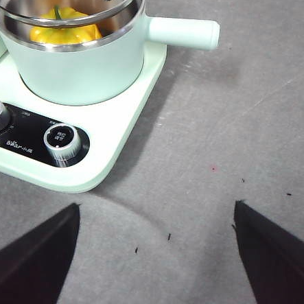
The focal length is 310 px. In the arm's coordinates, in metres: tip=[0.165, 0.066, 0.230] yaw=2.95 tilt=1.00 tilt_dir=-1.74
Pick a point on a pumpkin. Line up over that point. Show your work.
Pumpkin: at (66, 32)
Where the gripper would land: (162, 302)
Offset right in the picture ≈ -0.100 m
Offset up in the picture ≈ 0.240 m
Picture right, in the arm's axes = (cos(yaw), sin(yaw)) = (cos(2.95), sin(2.95)) = (-0.982, 0.190)
Picture up, in the arm's axes = (-sin(yaw), cos(yaw)) = (-0.190, -0.982)
Move = offset right × picture right + offset up × picture up = -0.100 × (-0.982, 0.190) + 0.240 × (-0.190, -0.982) = (0.053, -0.255) m
Goal = tip + move = (0.165, 0.066) + (0.053, -0.255) = (0.218, -0.189) m
Distance to move = √(0.053² + (-0.255)²) = 0.260 m
Lined up before the move (within 0.02 m)? 0.260 ≥ 0.02, so no
